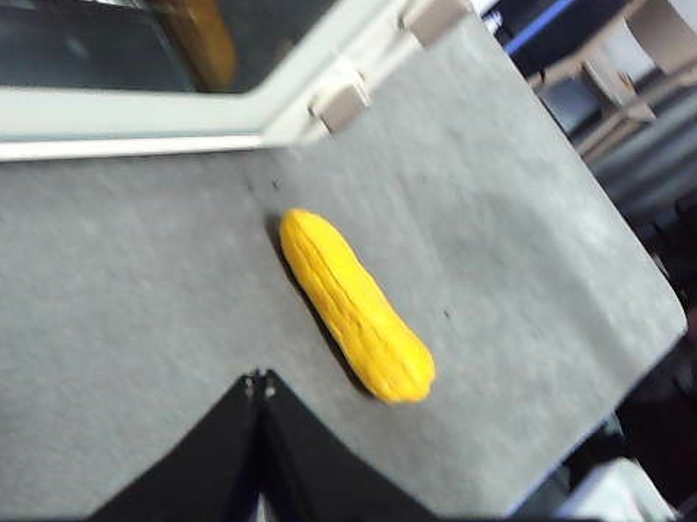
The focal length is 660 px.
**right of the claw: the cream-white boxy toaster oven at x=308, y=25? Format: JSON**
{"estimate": true}

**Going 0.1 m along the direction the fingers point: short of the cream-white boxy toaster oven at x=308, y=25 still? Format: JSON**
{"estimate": true}

